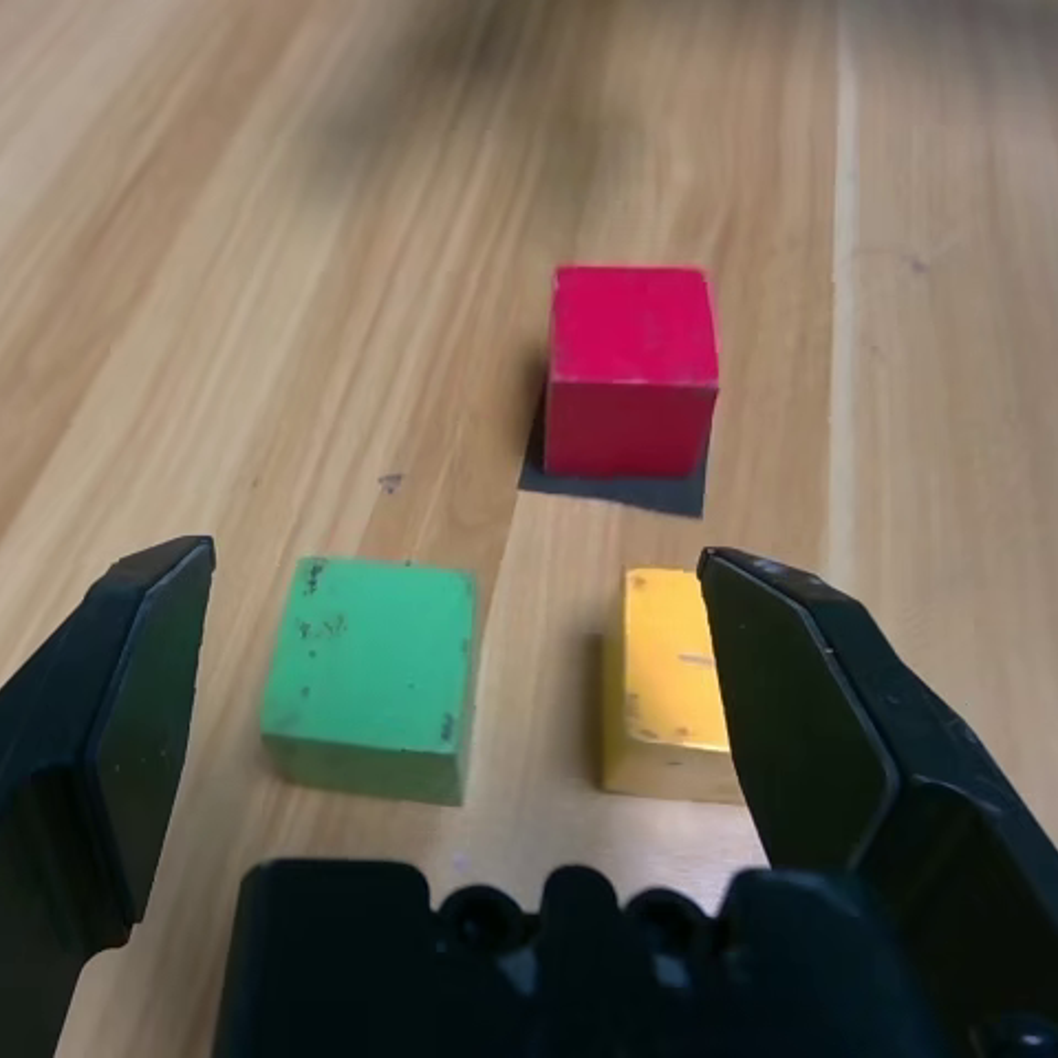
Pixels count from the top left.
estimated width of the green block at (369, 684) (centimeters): 3.9
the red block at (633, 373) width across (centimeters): 3.9
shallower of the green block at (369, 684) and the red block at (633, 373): green block
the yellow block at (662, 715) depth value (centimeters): 16.3
